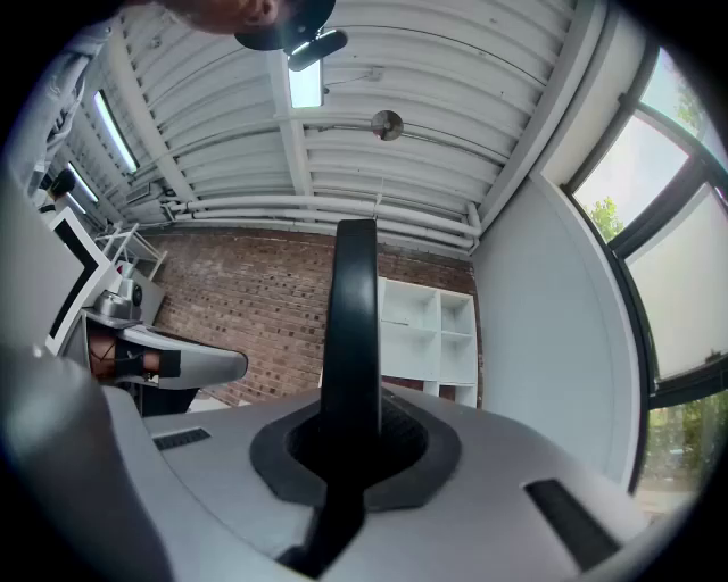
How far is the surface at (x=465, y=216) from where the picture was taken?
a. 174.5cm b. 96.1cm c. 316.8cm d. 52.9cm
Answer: a.
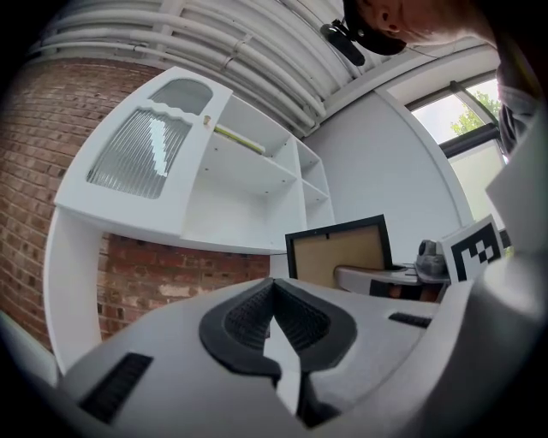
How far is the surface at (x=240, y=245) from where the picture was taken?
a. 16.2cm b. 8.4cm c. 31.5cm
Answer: c.
